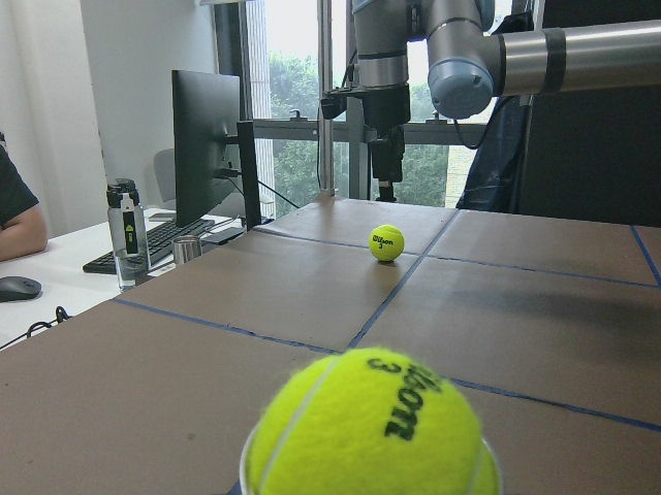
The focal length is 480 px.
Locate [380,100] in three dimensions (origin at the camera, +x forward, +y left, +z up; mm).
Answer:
(723, -75, 225)

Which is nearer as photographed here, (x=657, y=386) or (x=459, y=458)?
(x=459, y=458)

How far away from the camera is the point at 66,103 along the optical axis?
2.17m

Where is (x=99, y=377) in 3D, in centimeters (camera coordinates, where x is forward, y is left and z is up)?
(55.6, 26.8, -14.9)

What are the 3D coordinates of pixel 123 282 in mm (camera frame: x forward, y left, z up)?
(1003, 433, -68)

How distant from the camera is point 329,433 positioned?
0.14 metres

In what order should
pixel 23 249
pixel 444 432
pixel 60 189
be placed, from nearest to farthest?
1. pixel 444 432
2. pixel 23 249
3. pixel 60 189

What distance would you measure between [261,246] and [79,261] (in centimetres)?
52.9

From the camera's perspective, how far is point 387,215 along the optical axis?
1259mm

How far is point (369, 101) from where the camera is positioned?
0.73 metres

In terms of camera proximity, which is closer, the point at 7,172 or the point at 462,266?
the point at 462,266

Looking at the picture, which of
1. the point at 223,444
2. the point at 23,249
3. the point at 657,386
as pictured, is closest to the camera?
the point at 223,444

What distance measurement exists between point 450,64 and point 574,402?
42.4cm

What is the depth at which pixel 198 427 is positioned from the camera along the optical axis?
0.47 meters

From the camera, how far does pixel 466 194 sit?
238.2cm

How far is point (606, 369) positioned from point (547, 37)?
41.8 cm

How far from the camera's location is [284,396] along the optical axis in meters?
0.16

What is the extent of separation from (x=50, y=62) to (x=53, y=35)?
11.7cm

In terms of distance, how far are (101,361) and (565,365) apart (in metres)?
0.56

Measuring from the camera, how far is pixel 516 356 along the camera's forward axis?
596 mm

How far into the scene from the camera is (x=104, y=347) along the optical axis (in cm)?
62.2

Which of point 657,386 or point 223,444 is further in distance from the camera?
point 657,386

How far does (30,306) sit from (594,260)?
3.653ft
